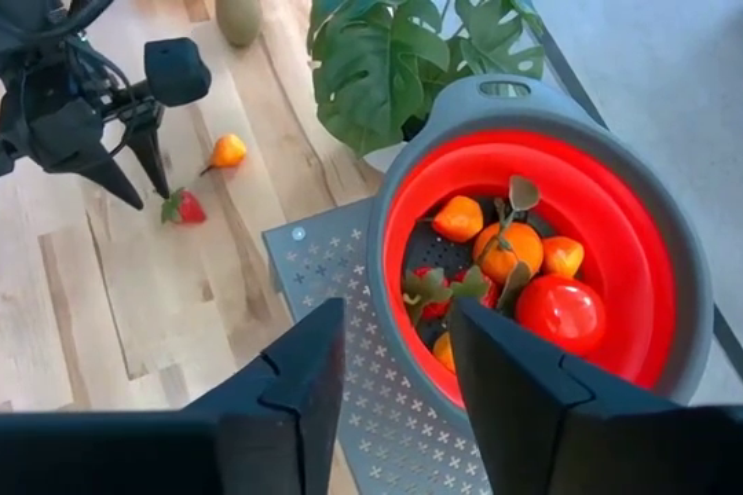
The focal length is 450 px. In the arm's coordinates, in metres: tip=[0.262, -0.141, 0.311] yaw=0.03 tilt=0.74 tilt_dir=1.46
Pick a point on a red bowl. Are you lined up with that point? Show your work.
Red bowl: pixel (643, 219)
Going straight down, the gripper lands at: (331, 394)
Error right in the picture ≈ 0.183 m
Error up in the picture ≈ 0.096 m
Picture right, in the arm's axes = (cos(yaw), sin(yaw)) = (cos(0.03), sin(0.03)) = (1.000, 0.030)
Picture up, in the arm's axes = (-sin(yaw), cos(yaw)) = (-0.030, 1.000)
Move = error right × picture right + error up × picture up = 0.183 × (1.000, 0.030) + 0.096 × (-0.030, 1.000) = (0.180, 0.101) m
New position = tip + move = (0.262, -0.141) + (0.180, 0.101) = (0.442, -0.040) m
Length of the move = √(0.180² + 0.101²) = 0.206 m
Lined up (within 0.02 m)? 0.206 ≥ 0.02, so no
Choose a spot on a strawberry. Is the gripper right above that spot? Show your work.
Strawberry: pixel (185, 208)
Going straight down, the gripper lands at: (331, 394)
Error right in the picture ≈ -0.147 m
Error up in the picture ≈ 0.167 m
Picture right, in the arm's axes = (cos(yaw), sin(yaw)) = (cos(0.03), sin(0.03)) = (1.000, 0.030)
Picture up, in the arm's axes = (-sin(yaw), cos(yaw)) = (-0.030, 1.000)
Move = error right × picture right + error up × picture up = -0.147 × (1.000, 0.030) + 0.167 × (-0.030, 1.000) = (-0.152, 0.163) m
New position = tip + move = (0.262, -0.141) + (-0.152, 0.163) = (0.110, 0.022) m
Length of the move = √((-0.152)² + 0.163²) = 0.223 m
Lined up (within 0.02 m)? 0.223 ≥ 0.02, so no
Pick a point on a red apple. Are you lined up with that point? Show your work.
Red apple: pixel (563, 310)
Going straight down, the gripper lands at: (331, 394)
Error right in the picture ≈ 0.130 m
Error up in the picture ≈ 0.040 m
Picture right, in the arm's axes = (cos(yaw), sin(yaw)) = (cos(0.03), sin(0.03)) = (1.000, 0.030)
Picture up, in the arm's axes = (-sin(yaw), cos(yaw)) = (-0.030, 1.000)
Move = error right × picture right + error up × picture up = 0.130 × (1.000, 0.030) + 0.040 × (-0.030, 1.000) = (0.129, 0.044) m
New position = tip + move = (0.262, -0.141) + (0.129, 0.044) = (0.391, -0.097) m
Length of the move = √(0.129² + 0.044²) = 0.136 m
Lined up (within 0.02 m)? 0.136 ≥ 0.02, so no
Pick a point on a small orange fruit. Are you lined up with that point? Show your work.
Small orange fruit: pixel (226, 149)
Going straight down, the gripper lands at: (331, 394)
Error right in the picture ≈ -0.112 m
Error up in the picture ≈ 0.226 m
Picture right, in the arm's axes = (cos(yaw), sin(yaw)) = (cos(0.03), sin(0.03)) = (1.000, 0.030)
Picture up, in the arm's axes = (-sin(yaw), cos(yaw)) = (-0.030, 1.000)
Move = error right × picture right + error up × picture up = -0.112 × (1.000, 0.030) + 0.226 × (-0.030, 1.000) = (-0.119, 0.223) m
New position = tip + move = (0.262, -0.141) + (-0.119, 0.223) = (0.143, 0.082) m
Length of the move = √((-0.119)² + 0.223²) = 0.253 m
Lined up (within 0.02 m)? 0.253 ≥ 0.02, so no
